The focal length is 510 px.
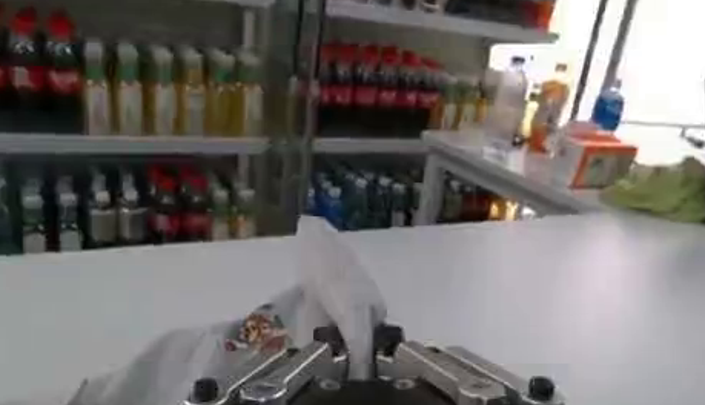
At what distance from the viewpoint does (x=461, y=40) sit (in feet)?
6.333

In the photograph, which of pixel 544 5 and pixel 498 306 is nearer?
pixel 498 306

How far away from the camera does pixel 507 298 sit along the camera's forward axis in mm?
523

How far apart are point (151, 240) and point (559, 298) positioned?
1034 mm

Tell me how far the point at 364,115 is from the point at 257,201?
0.391m

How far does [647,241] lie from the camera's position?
2.495 feet

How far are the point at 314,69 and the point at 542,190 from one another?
1.885 ft

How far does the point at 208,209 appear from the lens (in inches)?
51.48

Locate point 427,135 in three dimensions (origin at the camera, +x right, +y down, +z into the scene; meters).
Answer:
(0.193, -0.172, 1.327)

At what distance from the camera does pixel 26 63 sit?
1.031 m

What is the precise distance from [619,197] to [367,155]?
35.89 inches

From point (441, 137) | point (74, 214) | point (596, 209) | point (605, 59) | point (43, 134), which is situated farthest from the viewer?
point (605, 59)

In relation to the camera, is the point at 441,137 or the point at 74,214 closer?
the point at 74,214

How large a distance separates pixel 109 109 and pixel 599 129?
108.4cm

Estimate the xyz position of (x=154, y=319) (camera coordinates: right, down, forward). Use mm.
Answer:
(-160, 95, 398)

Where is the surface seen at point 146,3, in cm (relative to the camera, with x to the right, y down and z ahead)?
(-58.3, -56.2, 140.8)

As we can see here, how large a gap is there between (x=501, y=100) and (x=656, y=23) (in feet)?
7.007

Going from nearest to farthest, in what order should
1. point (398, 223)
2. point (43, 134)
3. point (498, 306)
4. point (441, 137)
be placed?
point (498, 306), point (43, 134), point (441, 137), point (398, 223)

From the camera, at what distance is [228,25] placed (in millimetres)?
1547

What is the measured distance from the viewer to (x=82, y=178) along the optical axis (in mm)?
1277

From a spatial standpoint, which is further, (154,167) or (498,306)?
(154,167)

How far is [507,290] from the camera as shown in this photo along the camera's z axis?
1.764 ft

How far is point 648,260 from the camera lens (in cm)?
68.6
